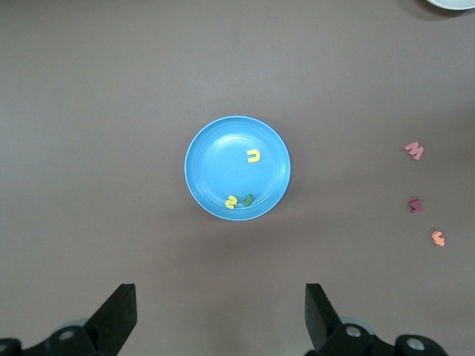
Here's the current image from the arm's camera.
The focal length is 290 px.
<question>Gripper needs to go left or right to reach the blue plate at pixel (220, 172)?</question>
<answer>Left, no doubt.</answer>
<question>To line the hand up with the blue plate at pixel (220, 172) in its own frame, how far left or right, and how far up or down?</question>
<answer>Go 0.029 metres to the left and 0.045 metres up.</answer>
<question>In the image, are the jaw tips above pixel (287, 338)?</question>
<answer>Yes.</answer>
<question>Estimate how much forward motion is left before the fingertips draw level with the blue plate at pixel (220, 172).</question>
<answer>Approximately 0.399 metres.</answer>
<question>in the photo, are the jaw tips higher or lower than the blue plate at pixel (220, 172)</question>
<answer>The jaw tips are lower in the photo.</answer>
